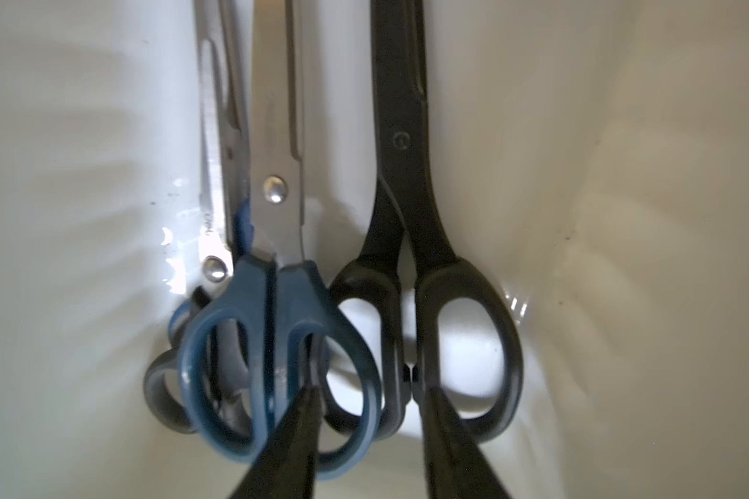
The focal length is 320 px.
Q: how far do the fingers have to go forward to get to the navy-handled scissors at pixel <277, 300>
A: 1.2cm more.
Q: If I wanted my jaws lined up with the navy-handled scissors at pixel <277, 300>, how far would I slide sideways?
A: Roughly 2.6cm left for the navy-handled scissors at pixel <277, 300>.
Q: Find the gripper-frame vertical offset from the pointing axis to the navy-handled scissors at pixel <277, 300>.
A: In the gripper's own frame, the vertical correction needed to align with the navy-handled scissors at pixel <277, 300> is 2.6cm up.
